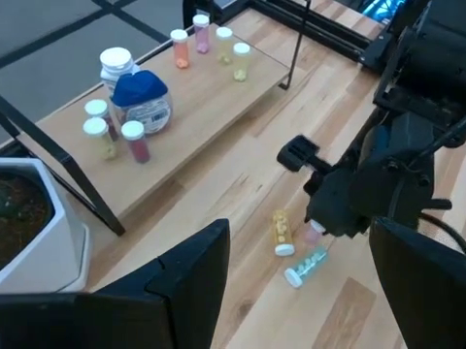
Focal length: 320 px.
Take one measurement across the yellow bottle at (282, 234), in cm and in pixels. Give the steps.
Actual size ≈ 6.8 cm
Endpoints: (280, 210), (285, 255)
Size in pixels = √((285 - 280)² + (255 - 210)²) = 45 px
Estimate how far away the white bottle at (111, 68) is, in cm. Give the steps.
Actual size ≈ 5.4 cm
Endpoints: (101, 78), (129, 53)
Size in pixels = √((129 - 101)² + (78 - 53)²) = 38 px
Distance from the camera = focal length × actual size / size in pixels = 320 × 5.4 / 38 = 45.5 cm
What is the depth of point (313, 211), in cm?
31.7
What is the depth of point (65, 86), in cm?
163.5
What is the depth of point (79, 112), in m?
0.468
